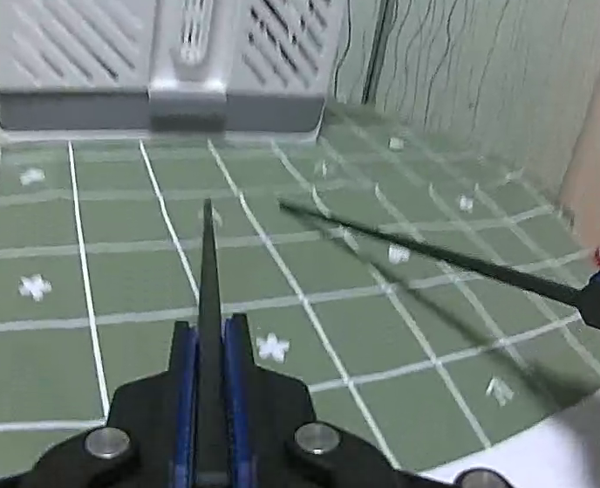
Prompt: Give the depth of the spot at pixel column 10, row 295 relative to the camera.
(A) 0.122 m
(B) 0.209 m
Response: B

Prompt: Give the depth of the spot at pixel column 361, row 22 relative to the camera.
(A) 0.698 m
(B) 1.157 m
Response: A

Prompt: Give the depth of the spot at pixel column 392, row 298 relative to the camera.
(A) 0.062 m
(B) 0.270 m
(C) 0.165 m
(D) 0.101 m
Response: B

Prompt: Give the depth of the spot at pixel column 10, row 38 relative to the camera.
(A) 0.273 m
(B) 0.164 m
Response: A

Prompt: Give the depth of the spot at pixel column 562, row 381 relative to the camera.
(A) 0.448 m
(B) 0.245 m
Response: B

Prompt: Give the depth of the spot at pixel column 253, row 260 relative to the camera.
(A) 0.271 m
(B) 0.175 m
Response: A

